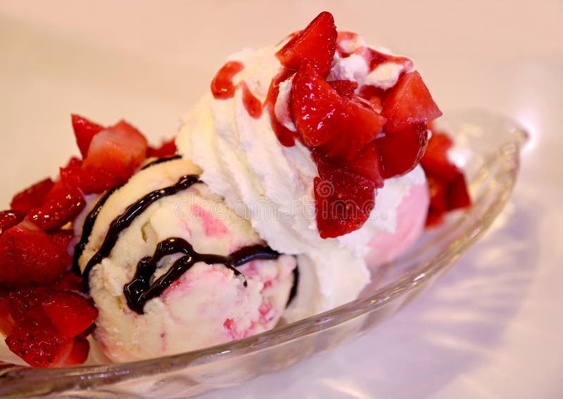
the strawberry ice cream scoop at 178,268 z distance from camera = 0.21 m.
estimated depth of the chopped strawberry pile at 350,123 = 0.21 m.
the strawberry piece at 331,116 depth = 0.21 m.
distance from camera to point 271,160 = 0.22 m.
